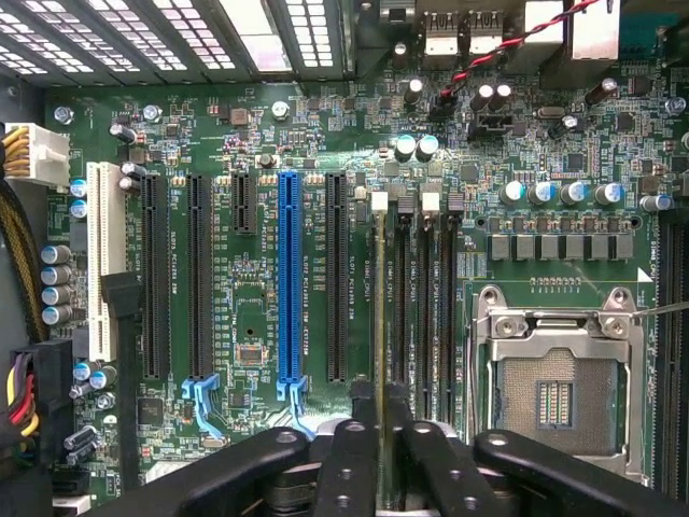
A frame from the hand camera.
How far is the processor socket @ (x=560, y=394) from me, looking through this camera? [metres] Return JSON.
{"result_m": 0.186}
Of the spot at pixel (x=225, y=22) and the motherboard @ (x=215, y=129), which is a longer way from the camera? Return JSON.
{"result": "motherboard @ (x=215, y=129)"}
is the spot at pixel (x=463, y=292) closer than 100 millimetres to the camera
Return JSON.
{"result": false}
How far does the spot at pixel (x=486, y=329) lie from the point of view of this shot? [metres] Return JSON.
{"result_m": 0.187}
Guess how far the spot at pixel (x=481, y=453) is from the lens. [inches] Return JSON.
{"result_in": 3.8}
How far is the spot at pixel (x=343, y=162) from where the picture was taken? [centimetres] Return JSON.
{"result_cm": 19.0}
